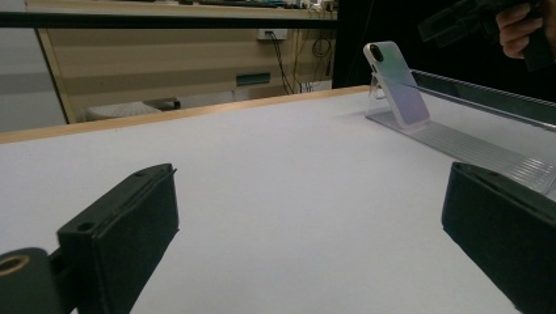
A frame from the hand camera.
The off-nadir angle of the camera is 61 deg.
